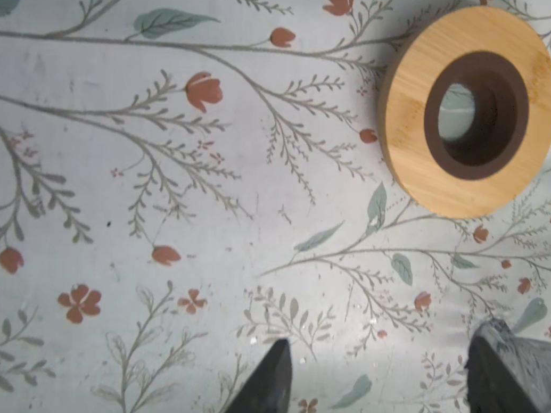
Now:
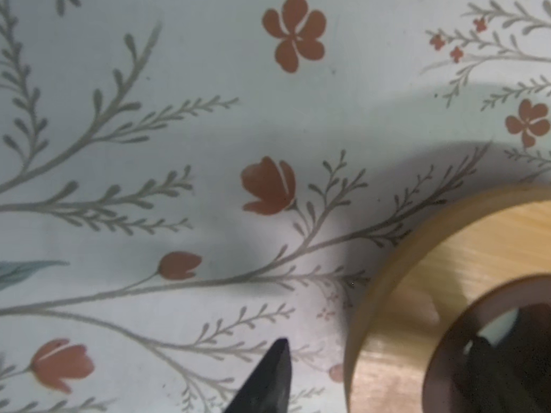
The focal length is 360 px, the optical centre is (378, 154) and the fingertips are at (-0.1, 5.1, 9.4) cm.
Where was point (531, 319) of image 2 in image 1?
[482, 114]
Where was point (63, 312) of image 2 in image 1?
[211, 54]
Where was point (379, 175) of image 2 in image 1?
[399, 4]
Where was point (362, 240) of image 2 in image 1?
[386, 45]
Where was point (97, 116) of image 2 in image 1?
out of view
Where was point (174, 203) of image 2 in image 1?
out of view
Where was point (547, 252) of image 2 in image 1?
[492, 38]
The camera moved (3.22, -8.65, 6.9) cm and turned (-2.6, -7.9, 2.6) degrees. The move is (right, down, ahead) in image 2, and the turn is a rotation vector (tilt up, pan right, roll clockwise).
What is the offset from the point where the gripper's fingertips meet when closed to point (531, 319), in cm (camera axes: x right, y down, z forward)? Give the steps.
Match in image 1: (482, 114)
Lens distortion: small
Without the rotation = (482, 114) rotated by (2.6, 7.9, -2.6) degrees = (537, 89)
Disparity in y = 89 - 319 = -230 px
Pixels from centre = 89 - 154 = -65 px
Depth = (focal length × move down - pixels from centre × move ahead) / disparity = (360 × (-8.65) - (-65) × 6.9) / (-230) = (-3114 - (-448.5)) / (-230) = -2665.5 / (-230) = 11.6 cm
Right of the camera ≈ 5.0 cm
Down from the camera ≈ 5.0 cm
Offset = (right, down, depth) - fingertips = (5.0, 5.0, 11.6) - (-0.1, 5.1, 9.4) = (5.1, -0.1, 2.2) cm
Is that point where the fingertips would close? no
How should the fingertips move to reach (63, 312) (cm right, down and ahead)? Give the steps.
Match in image 1: (211, 54)
Lens distortion: small
Without the rotation = (211, 54) rotated by (2.6, 7.9, -2.6) degrees = (262, 48)
Disparity in y = 48 - 312 = -264 px
Pixels from centre = 48 - 154 = -106 px
Depth = (focal length × move down - pixels from centre × move ahead) / disparity = (360 × (-8.65) - (-106) × 6.9) / (-264) = (-3114 - (-731.4)) / (-264) = -2382.6 / (-264) = 9.0 cm
Right of the camera ≈ -7.9 cm
Down from the camera ≈ 3.7 cm
Offset = (right, down, depth) - fingertips = (-7.9, 3.7, 9.0) - (-0.1, 5.1, 9.4) = (-7.8, -1.4, -0.4) cm
Is that point where the fingertips would close? no
